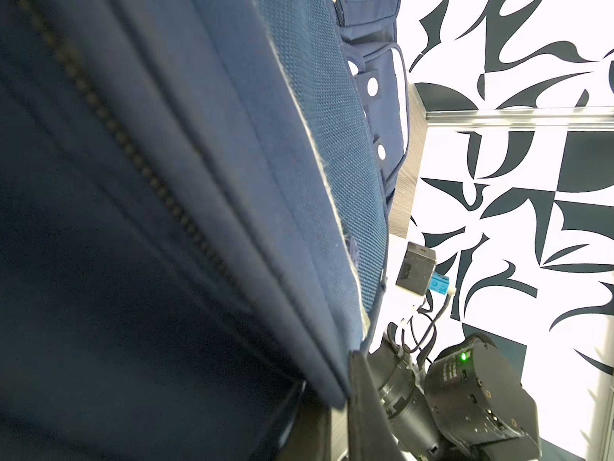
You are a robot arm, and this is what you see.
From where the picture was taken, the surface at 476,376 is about 0.172 meters away.
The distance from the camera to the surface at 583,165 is 0.491 meters.
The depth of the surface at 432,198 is 0.676 meters.
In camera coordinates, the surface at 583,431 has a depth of 0.466 meters.
